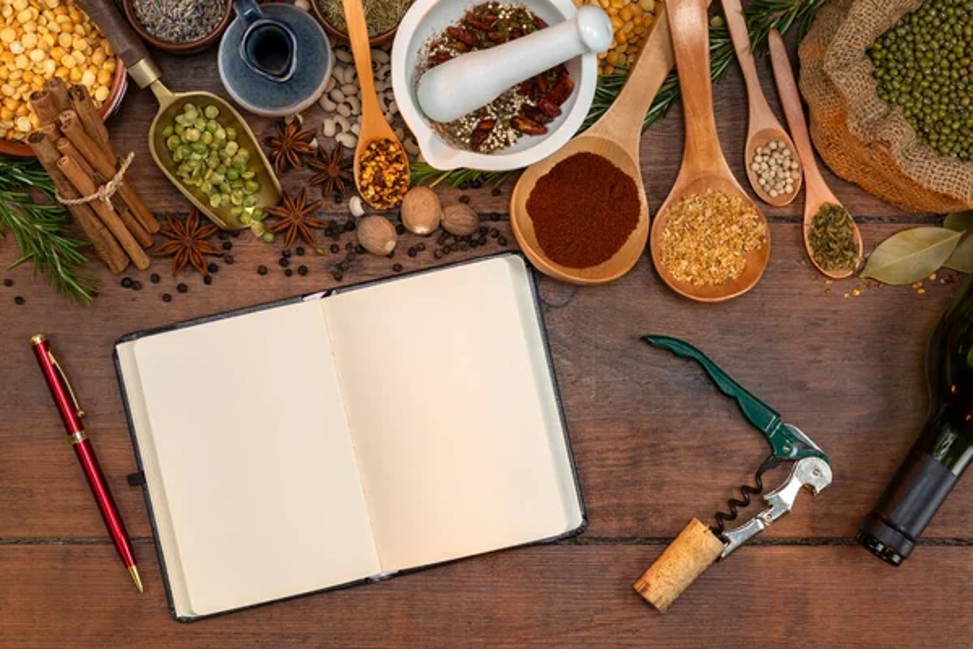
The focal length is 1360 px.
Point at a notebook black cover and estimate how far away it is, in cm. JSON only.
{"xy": [317, 297], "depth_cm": 67.4}
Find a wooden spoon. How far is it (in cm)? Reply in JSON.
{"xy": [803, 146], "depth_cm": 69.8}
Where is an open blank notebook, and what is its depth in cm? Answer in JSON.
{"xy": [349, 437], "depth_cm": 67.5}
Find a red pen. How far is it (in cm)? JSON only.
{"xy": [83, 448], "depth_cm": 67.1}
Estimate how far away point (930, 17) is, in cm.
65.8
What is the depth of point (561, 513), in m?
0.685
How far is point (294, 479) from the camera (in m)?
0.675
